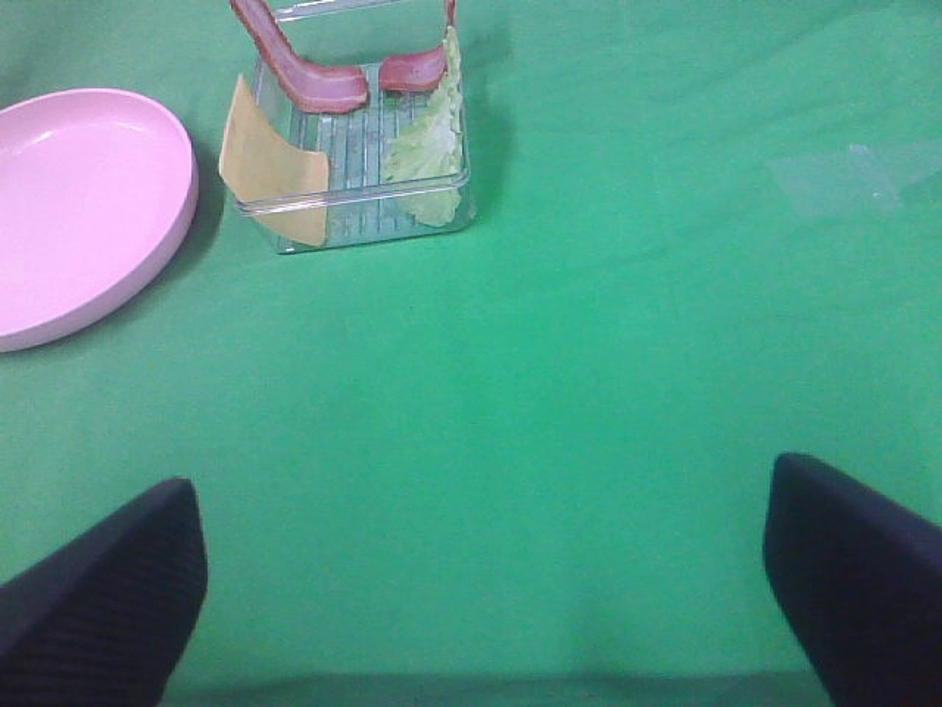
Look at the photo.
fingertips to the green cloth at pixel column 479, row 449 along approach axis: 210 mm.
